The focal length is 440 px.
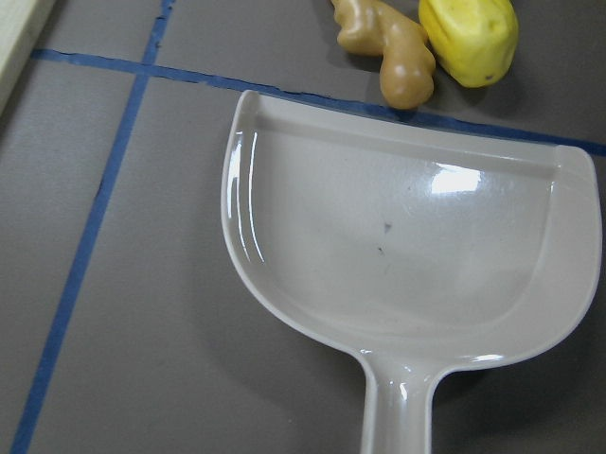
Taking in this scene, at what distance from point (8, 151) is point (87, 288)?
11.6 centimetres

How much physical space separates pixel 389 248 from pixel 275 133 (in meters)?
0.11

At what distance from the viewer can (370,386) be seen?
0.23 m

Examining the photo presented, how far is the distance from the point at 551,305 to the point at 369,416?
0.13m

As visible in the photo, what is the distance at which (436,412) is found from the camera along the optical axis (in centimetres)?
26.3

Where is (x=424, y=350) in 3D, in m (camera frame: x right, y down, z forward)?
(0.069, 0.069, 0.250)

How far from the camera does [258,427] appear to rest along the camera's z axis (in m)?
0.26

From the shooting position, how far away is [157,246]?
11.27 inches

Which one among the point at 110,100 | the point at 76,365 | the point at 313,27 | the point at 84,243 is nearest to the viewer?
the point at 76,365

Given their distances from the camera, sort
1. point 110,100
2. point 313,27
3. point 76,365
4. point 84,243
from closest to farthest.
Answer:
1. point 76,365
2. point 84,243
3. point 110,100
4. point 313,27

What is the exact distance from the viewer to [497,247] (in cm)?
29.2

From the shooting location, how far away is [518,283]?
28.5cm

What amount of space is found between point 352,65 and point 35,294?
0.883 ft

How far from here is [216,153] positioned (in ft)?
1.01

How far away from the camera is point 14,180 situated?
29.5 cm

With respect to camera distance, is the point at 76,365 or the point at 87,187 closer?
the point at 76,365

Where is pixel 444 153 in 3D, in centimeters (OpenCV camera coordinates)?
(9.9, -5.3, 31.0)

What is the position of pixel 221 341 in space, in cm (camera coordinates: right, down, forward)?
(-5.1, 6.9, 27.1)

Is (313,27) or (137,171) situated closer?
(137,171)

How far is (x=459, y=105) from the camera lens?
32.6cm

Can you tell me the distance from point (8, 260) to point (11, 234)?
0.058ft

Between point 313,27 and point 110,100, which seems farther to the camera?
point 313,27

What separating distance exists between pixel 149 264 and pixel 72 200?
69mm
